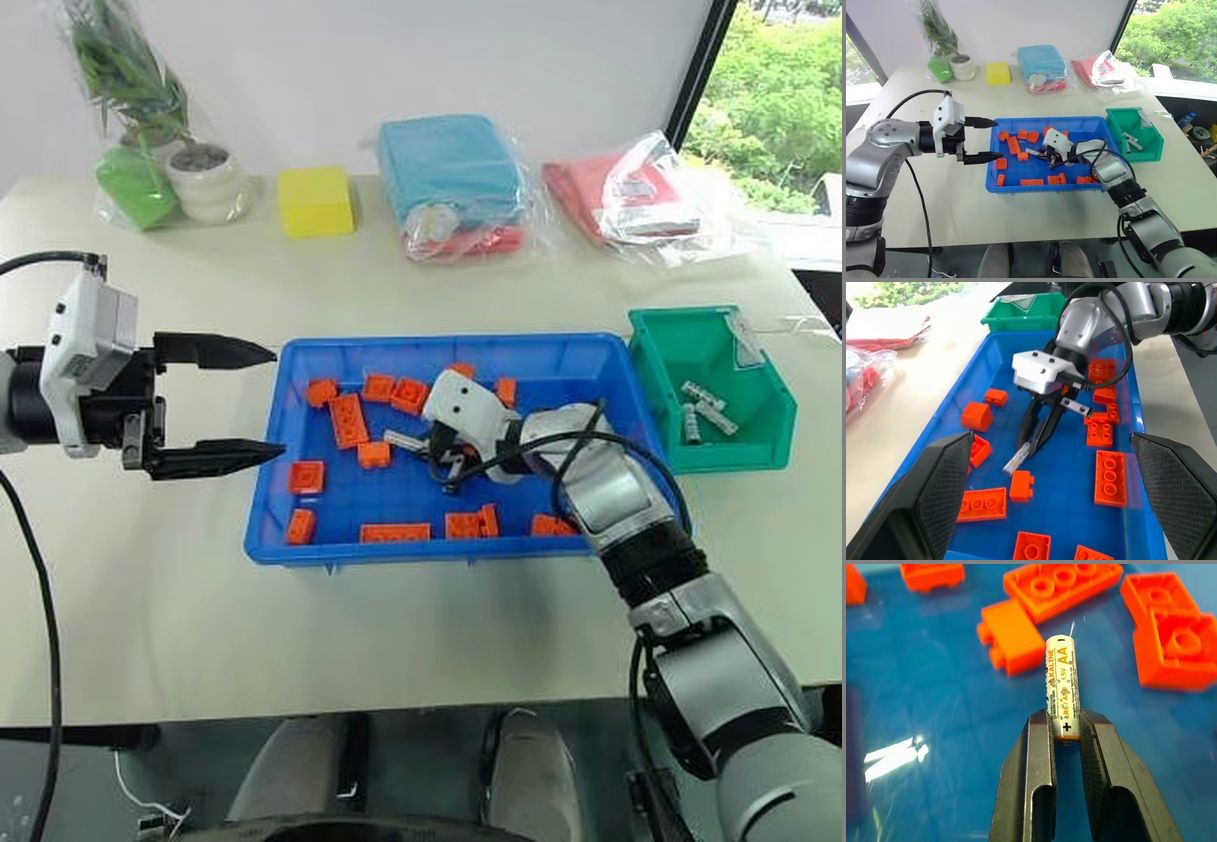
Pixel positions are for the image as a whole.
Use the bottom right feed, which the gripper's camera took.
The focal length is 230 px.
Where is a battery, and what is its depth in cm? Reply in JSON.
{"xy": [1063, 685], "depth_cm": 10.1}
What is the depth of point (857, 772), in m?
0.096
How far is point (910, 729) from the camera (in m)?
0.106
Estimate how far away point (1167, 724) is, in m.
0.113
